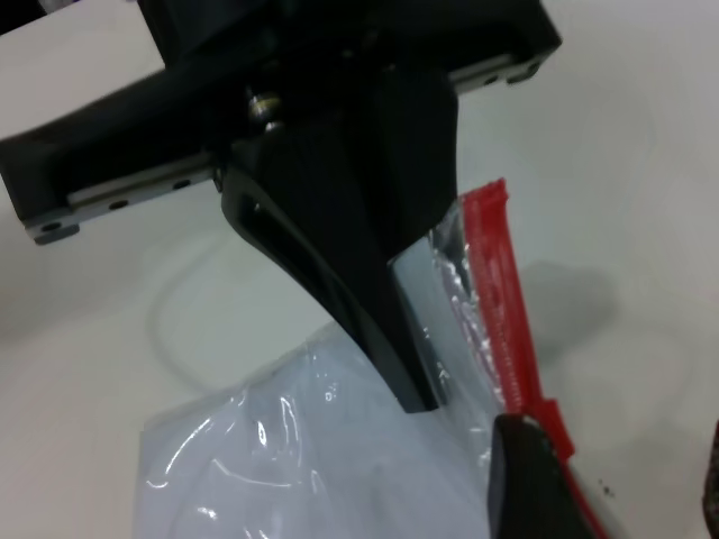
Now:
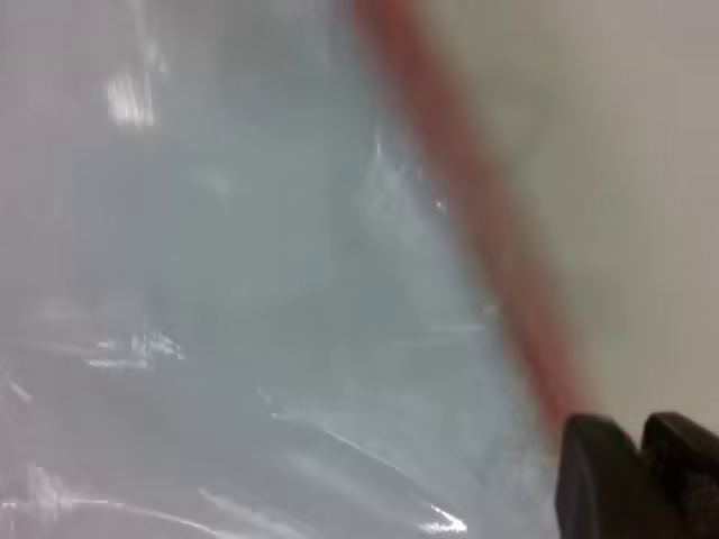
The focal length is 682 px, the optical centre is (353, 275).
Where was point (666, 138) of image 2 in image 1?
out of view
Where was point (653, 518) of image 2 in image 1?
on the gripper
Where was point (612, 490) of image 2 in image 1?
on the gripper
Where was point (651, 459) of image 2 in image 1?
on the gripper
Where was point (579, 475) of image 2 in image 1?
on the gripper
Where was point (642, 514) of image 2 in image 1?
on the gripper
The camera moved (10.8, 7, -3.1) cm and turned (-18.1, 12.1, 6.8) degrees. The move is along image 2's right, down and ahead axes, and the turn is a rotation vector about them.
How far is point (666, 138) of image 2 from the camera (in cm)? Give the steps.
Match in image 1: out of view, so can't triangulate
Depth ≈ 26.4 cm
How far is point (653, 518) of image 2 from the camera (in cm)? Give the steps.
Match in image 1: it moves with the camera, so can't triangulate
Depth ≈ 8.7 cm
